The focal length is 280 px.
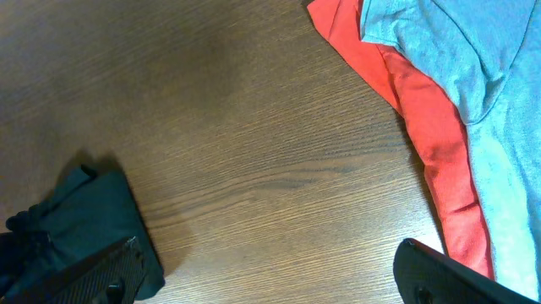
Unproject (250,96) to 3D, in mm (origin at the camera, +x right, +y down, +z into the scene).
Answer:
(-17, -53, 269)

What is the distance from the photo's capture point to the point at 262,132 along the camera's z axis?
0.269 metres

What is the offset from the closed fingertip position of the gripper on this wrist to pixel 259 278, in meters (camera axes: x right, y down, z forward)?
(-0.009, 0.097, 0.187)

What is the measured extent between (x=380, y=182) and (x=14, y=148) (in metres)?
0.422

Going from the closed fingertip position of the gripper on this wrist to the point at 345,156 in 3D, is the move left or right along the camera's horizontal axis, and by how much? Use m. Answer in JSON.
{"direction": "right", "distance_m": 0.072}

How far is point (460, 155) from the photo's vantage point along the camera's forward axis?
217mm

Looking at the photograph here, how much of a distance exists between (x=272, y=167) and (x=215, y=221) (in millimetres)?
85

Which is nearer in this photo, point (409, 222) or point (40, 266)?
point (409, 222)

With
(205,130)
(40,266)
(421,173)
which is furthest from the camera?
(40,266)

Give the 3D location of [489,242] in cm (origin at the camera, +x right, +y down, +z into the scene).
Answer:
(18.1, 7.5, 22.2)

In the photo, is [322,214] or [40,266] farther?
[40,266]

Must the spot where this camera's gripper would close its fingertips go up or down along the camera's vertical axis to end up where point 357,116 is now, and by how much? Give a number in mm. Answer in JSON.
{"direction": "up", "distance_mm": 67}

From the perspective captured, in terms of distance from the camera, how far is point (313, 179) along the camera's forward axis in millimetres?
263

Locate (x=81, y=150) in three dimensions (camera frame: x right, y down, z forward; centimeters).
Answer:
(-21.4, 0.0, 31.3)

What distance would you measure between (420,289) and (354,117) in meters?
0.188

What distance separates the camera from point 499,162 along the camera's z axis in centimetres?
20.9

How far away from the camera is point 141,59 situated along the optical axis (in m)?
0.289

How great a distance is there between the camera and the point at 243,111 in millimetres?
272

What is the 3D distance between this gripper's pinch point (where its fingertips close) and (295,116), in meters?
0.182

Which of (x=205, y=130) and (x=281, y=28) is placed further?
(x=205, y=130)

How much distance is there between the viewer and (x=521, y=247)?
21.5 centimetres

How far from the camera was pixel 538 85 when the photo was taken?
204 millimetres

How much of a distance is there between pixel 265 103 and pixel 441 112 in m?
0.151

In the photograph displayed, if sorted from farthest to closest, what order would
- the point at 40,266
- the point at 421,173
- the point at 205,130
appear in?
the point at 40,266
the point at 205,130
the point at 421,173

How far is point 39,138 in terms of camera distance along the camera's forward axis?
323 millimetres

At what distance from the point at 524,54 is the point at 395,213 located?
157 millimetres

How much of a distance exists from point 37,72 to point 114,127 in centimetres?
12.0
